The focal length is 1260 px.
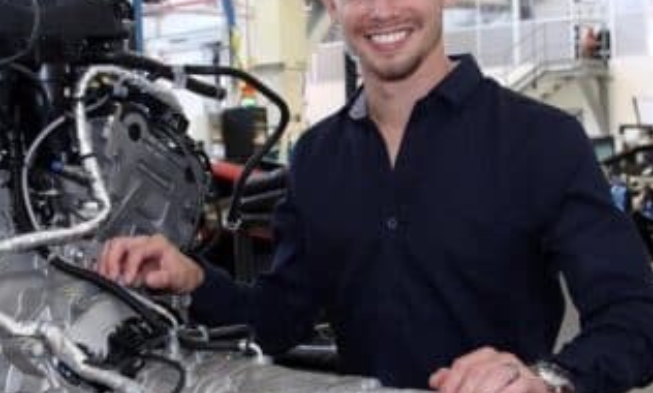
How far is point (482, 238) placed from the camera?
189 cm

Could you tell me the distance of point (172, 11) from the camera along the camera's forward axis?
1649 cm

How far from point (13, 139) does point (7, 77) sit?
9 centimetres

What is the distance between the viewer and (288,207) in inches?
83.9

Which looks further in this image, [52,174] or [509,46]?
[509,46]

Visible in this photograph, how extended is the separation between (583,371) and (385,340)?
18.0 inches

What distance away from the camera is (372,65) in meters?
1.90

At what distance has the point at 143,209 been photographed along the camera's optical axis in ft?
6.55

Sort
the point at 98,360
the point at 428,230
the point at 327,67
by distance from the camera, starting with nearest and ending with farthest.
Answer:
the point at 98,360, the point at 428,230, the point at 327,67

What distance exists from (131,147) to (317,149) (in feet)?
1.08

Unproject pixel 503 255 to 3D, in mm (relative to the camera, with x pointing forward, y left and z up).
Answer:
(1896, -260, -88)

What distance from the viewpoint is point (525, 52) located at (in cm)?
1696

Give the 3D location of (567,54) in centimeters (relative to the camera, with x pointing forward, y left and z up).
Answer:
(1672, -308, 182)

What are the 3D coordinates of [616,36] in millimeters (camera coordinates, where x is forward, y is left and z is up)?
(17936, -3975, 2198)

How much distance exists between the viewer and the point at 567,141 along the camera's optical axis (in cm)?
186

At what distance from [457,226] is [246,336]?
0.36 metres

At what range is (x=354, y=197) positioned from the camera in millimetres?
1998

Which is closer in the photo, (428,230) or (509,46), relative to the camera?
(428,230)

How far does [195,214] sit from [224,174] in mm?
949

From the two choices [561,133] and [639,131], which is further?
[639,131]

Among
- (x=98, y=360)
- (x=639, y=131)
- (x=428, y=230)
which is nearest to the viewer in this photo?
(x=98, y=360)

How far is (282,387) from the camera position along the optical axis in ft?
5.08

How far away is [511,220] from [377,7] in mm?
367
